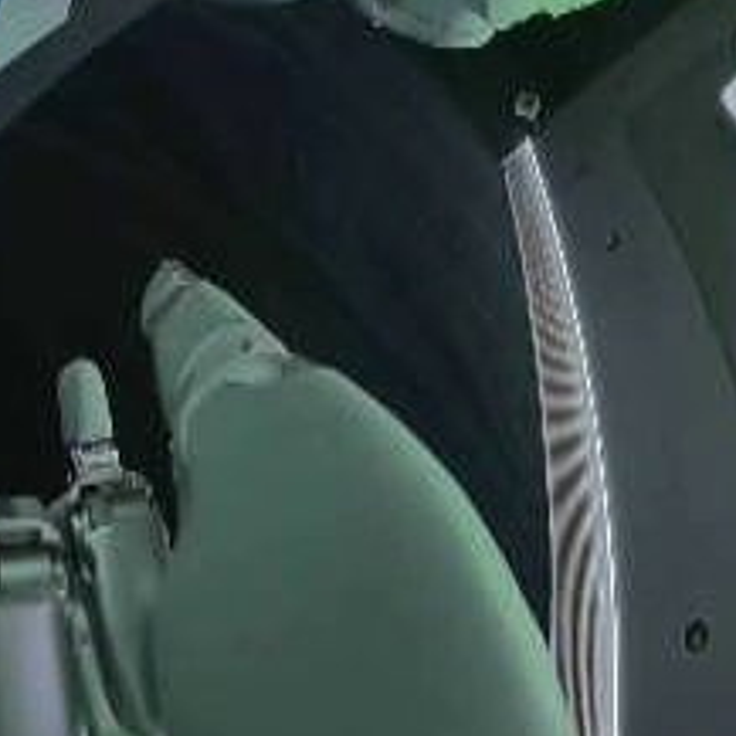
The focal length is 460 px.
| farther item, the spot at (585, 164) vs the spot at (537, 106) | the spot at (537, 106) |
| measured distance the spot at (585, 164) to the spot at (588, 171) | 0.06 meters |
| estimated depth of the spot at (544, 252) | 2.38 meters |
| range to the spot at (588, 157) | 2.40 meters |
